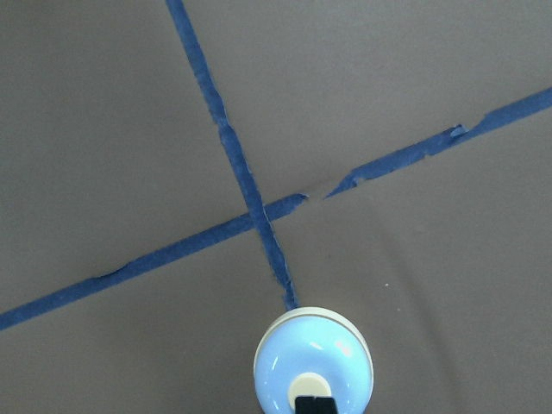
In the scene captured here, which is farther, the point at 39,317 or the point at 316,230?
the point at 39,317

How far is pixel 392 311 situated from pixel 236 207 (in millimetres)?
107

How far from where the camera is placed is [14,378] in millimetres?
252

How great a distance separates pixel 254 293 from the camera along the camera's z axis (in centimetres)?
23.4

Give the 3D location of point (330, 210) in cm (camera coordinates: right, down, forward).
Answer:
(3.1, 0.3, 23.1)

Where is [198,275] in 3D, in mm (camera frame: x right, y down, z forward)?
(-47, 42, 239)

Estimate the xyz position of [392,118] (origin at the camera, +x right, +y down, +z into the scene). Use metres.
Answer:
(0.066, -0.050, 0.230)

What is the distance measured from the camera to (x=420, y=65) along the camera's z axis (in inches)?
9.07

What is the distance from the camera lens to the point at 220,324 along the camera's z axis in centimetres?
23.6

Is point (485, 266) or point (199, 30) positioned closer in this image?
point (485, 266)

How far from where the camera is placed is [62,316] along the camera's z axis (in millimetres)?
250

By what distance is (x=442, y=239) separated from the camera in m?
0.222

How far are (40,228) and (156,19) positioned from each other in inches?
6.06

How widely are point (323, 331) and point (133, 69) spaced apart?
19.7 cm

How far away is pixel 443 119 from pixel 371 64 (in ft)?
0.173

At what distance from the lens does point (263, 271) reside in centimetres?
23.4

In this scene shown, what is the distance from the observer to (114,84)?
10.08 inches

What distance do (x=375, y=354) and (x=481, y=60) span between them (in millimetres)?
176

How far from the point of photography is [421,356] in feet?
0.719

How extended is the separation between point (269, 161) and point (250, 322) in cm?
9.5
